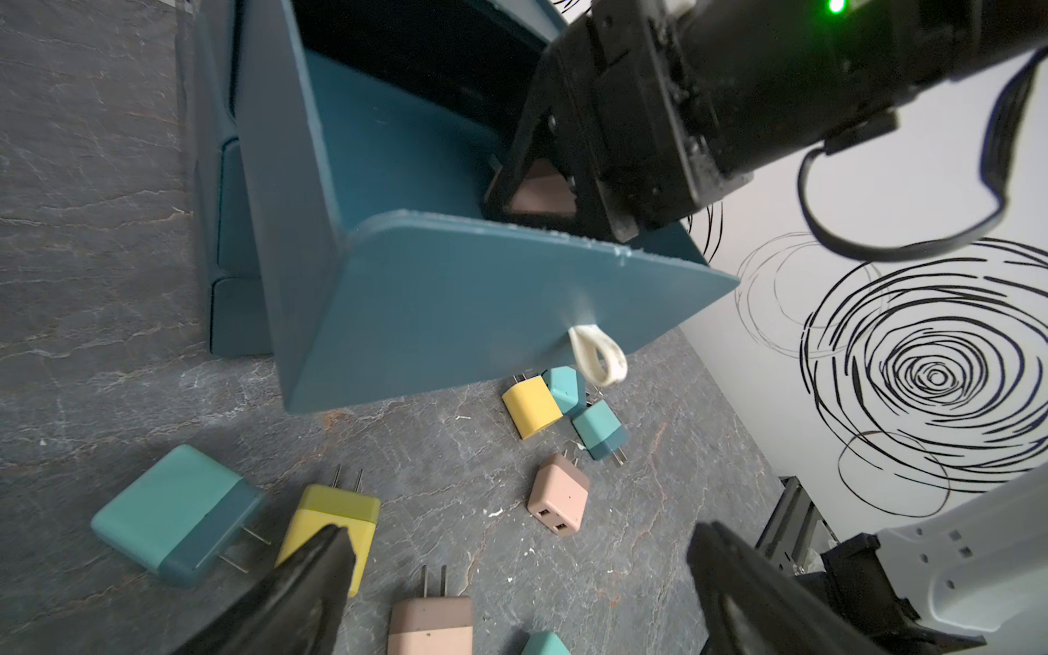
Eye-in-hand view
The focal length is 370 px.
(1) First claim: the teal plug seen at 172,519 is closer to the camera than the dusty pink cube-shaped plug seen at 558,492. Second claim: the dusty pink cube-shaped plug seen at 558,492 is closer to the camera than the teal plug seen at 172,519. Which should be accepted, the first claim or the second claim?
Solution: the first claim
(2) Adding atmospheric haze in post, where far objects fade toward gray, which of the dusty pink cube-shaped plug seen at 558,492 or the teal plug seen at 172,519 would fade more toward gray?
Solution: the dusty pink cube-shaped plug
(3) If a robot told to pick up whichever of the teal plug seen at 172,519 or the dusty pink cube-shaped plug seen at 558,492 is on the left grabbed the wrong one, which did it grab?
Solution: the dusty pink cube-shaped plug
